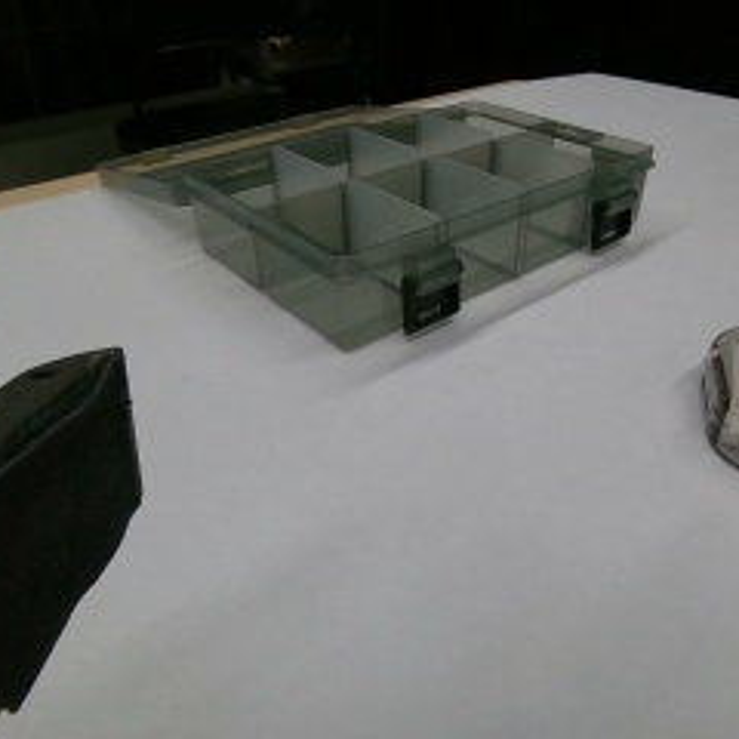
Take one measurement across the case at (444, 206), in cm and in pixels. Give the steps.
Actual size ~ 21.6 cm
Endpoints: (216, 258), (651, 160)
Size in the image = sqrt((651 - 216)**2 + (258 - 160)**2) = 446 px
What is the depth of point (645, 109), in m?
0.563
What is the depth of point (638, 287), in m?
0.301
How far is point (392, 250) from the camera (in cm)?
24.4
